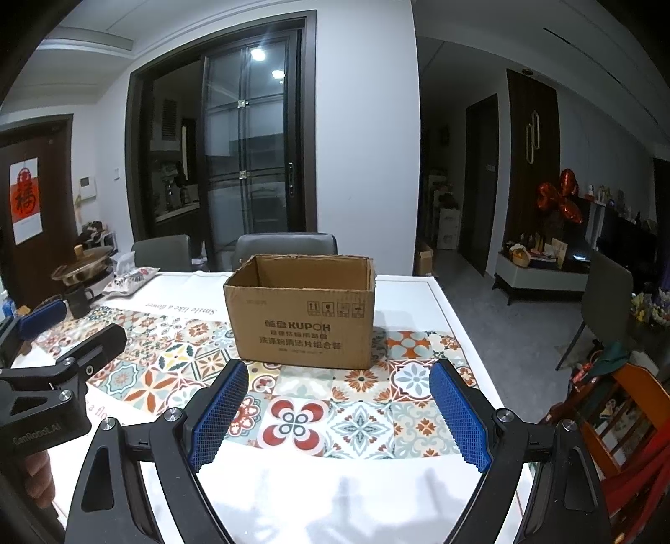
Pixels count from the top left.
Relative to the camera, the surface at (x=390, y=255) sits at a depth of 1.57 m.
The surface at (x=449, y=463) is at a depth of 0.25 m.
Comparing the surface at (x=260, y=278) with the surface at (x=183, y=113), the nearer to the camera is the surface at (x=260, y=278).
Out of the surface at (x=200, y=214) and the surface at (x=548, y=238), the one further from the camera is the surface at (x=548, y=238).
